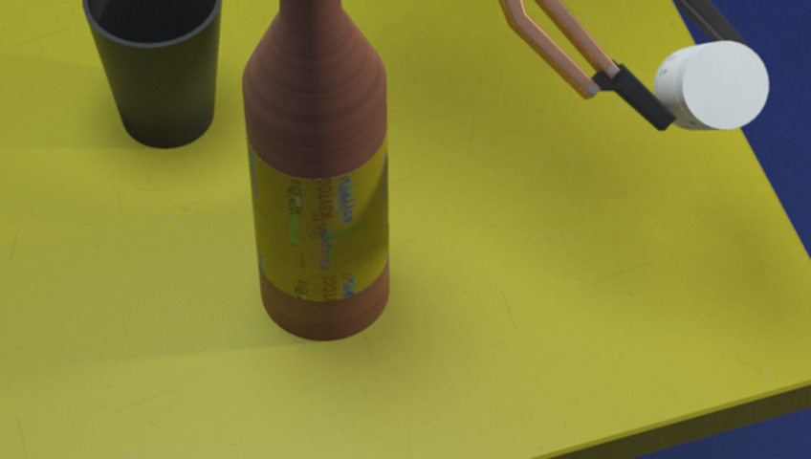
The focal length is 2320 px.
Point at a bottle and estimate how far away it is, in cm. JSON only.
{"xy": [712, 86], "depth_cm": 121.1}
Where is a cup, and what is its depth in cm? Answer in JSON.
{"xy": [163, 74], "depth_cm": 135.8}
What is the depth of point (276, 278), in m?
1.307
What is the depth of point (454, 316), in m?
1.350
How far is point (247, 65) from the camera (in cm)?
121.4
